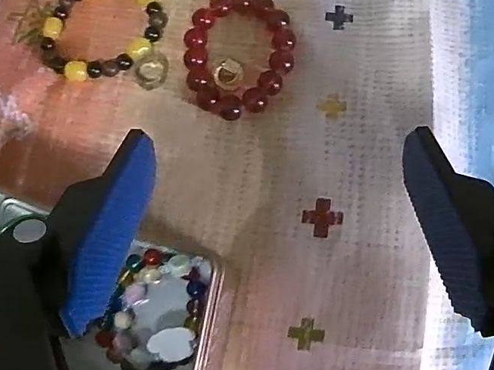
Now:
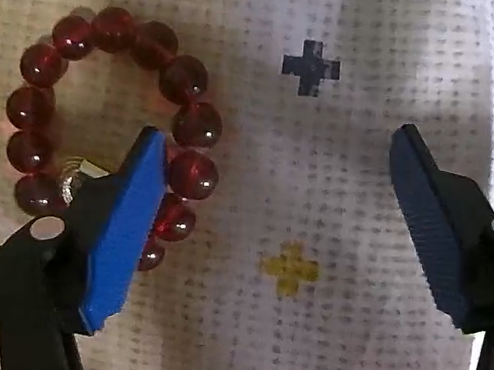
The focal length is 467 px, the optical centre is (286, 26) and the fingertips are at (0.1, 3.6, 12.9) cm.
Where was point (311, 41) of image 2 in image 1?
[338, 6]
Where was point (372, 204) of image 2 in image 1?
[372, 75]
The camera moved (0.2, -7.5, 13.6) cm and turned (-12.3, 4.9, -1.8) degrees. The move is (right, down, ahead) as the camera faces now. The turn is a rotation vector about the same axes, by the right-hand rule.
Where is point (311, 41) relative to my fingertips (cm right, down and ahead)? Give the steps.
Match in image 1: (338, 6)
Lens distortion: small
With the camera's turn undone = (338, 6) rotated by (12.3, -4.9, 1.8) degrees = (301, -95)
Disparity in y = -95 - 41 = -136 px
Pixels from centre = -95 - 26 = -121 px
Depth = (focal length * move down - pixels from centre * move ahead) / disparity = (467 * (-7.5) - (-121) * 13.6) / (-136) = (-3502.5 - (-1645.6)) / (-136) = -1856.9 / (-136) = 13.7 cm
Right of the camera = (x - centre x) * depth / focal length = (311 - 286) * 13.7 / 467 = 0.7 cm
Down from the camera = (y - centre y) * depth / focal length = (41 - 26) * 13.7 / 467 = 0.4 cm
Offset = (right, down, depth) - fingertips = (0.7, 0.4, 13.7) - (0.1, 3.6, 12.9) = (0.6, -3.2, 0.8) cm
Between the fingers? no
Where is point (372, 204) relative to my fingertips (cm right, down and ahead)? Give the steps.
Match in image 1: (372, 75)
Lens distortion: noticeable, but triangulation still works here
With the camera's turn undone = (372, 75) rotated by (12.3, -4.9, 1.8) degrees = (331, -24)
Disparity in y = -24 - 204 = -228 px
Pixels from centre = -24 - 26 = -50 px
Depth = (focal length * move down - pixels from centre * move ahead) / disparity = (467 * (-7.5) - (-50) * 13.6) / (-228) = (-3502.5 - (-680)) / (-228) = -2822.5 / (-228) = 12.4 cm
Right of the camera ≈ 2.4 cm
Down from the camera ≈ 5.1 cm
Offset = (right, down, depth) - fingertips = (2.4, 5.1, 12.4) - (0.1, 3.6, 12.9) = (2.3, 1.5, -0.5) cm
Between the fingers? maybe
